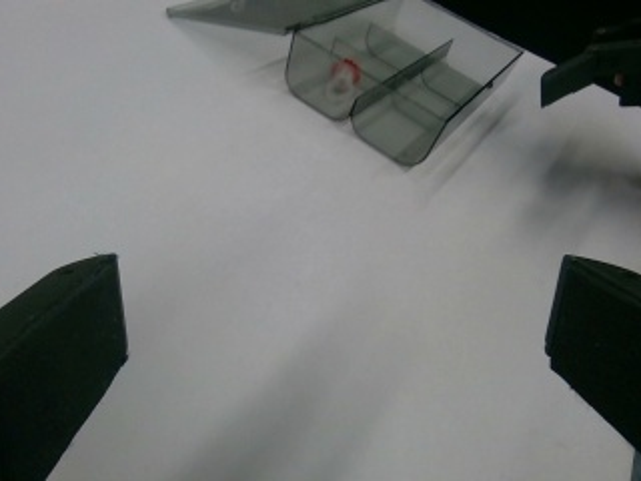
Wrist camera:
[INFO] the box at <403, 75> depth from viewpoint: 0.352 m
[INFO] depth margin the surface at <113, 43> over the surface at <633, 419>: 0.232 m
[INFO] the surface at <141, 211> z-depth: 0.223 m
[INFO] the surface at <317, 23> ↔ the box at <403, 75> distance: 0.082 m
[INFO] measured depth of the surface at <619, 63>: 0.311 m
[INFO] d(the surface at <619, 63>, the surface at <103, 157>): 0.346 m
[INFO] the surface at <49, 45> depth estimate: 0.286 m
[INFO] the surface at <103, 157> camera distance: 0.239 m
